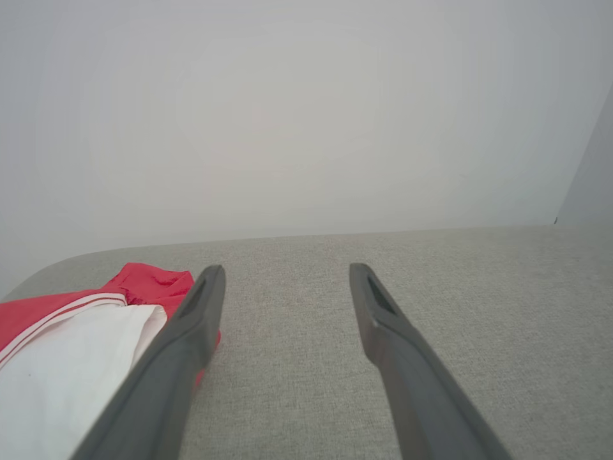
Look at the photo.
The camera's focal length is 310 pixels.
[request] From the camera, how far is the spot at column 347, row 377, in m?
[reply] 0.238 metres from the camera.
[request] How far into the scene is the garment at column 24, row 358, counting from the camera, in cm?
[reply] The depth is 19.7 centimetres.
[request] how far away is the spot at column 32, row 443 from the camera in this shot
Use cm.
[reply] Somewhere near 17.1 centimetres.
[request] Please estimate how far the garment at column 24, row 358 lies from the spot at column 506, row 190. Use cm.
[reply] That's roughly 77.2 centimetres.
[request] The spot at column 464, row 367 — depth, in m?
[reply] It's about 0.244 metres away.
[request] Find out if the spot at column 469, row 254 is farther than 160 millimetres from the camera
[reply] yes
